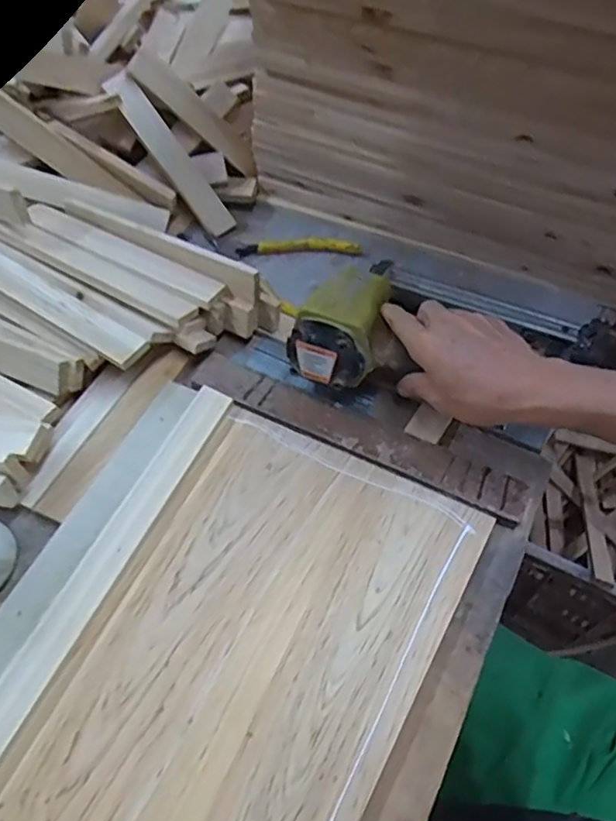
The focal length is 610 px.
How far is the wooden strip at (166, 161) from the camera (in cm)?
57.6
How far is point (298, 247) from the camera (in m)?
0.590
